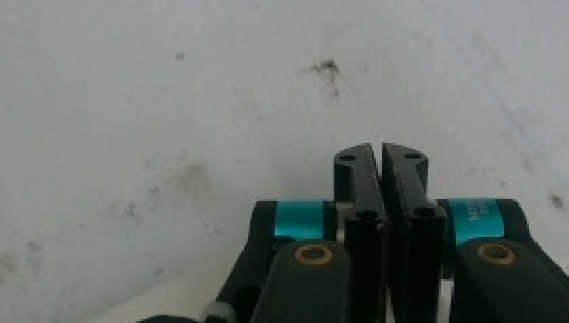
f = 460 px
For this image, determine the depth of the surface at (523, 78). In centimeters, please. Leave out the unit. 13.4
For this image, determine the depth of the surface at (162, 13). In centimeters, please. Leave out the unit. 14.8
For this image, determine the depth of the surface at (97, 271). In centimeters, please. Leave out the unit. 11.7
For this image, determine the depth of the surface at (141, 76). In centimeters, please. Leave out the unit. 14.0
For this image, determine the depth of the surface at (357, 78). In centimeters, please. Leave out the unit. 13.6
For this image, determine the depth of the surface at (525, 34). In centimeters, please. Leave out the unit. 14.0
How far back from the lens is the surface at (68, 143)? In centimeters, please. Leave out the unit. 13.2
